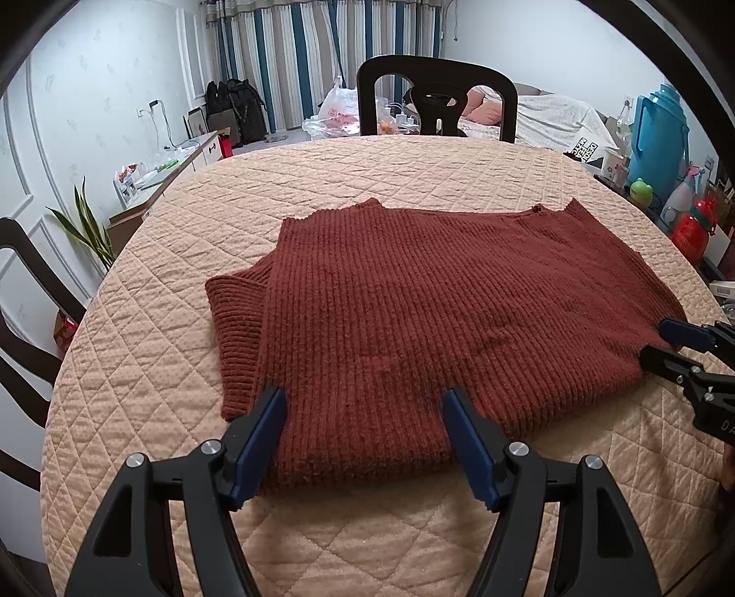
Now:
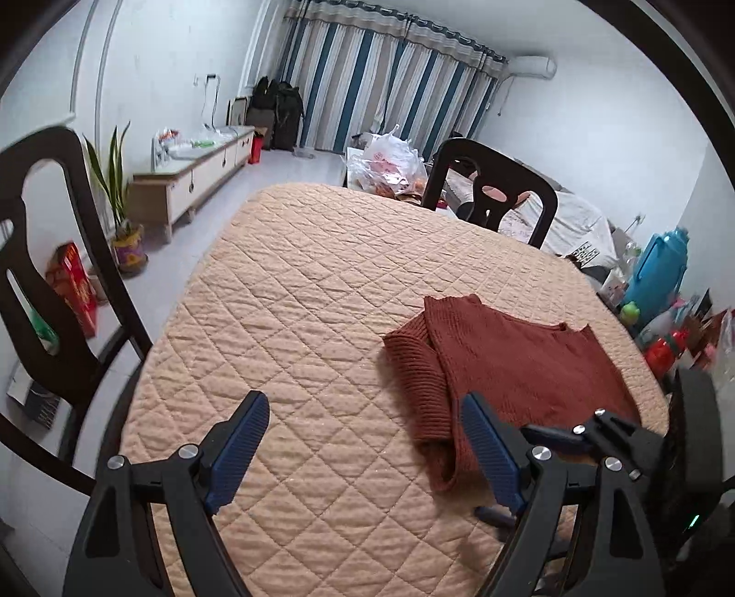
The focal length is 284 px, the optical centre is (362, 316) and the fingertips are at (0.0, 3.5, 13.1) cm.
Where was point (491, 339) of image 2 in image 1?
[387, 248]
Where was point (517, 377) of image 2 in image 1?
[425, 292]
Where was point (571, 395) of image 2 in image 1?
[546, 302]
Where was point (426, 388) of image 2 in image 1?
[229, 340]
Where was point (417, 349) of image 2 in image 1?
[228, 290]
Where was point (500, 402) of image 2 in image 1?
[371, 341]
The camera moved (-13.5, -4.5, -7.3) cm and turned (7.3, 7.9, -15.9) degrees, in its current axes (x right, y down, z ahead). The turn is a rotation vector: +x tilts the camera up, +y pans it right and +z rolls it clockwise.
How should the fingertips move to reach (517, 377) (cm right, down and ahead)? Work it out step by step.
In image 1: (425, 292)
Lens distortion: too large to triangulate
Depth ≈ 24.1 cm
Right of the camera ≈ 15.1 cm
Down from the camera ≈ 5.9 cm
From the fingertips = (right, down, depth) − fingertips = (15.1, 5.9, 24.1) − (0.0, 3.5, 13.1) = (15.1, 2.4, 11.0) cm
Would closing now pinch that exact spot? no
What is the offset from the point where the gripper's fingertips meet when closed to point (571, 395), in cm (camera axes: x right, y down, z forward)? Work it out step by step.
In image 1: (546, 302)
Lens distortion: too large to triangulate
Depth ≈ 23.9 cm
Right of the camera ≈ 22.9 cm
Down from the camera ≈ 8.7 cm
From the fingertips = (right, down, depth) − fingertips = (22.9, 8.7, 23.9) − (0.0, 3.5, 13.1) = (22.9, 5.2, 10.8) cm
Would closing now pinch that exact spot? no
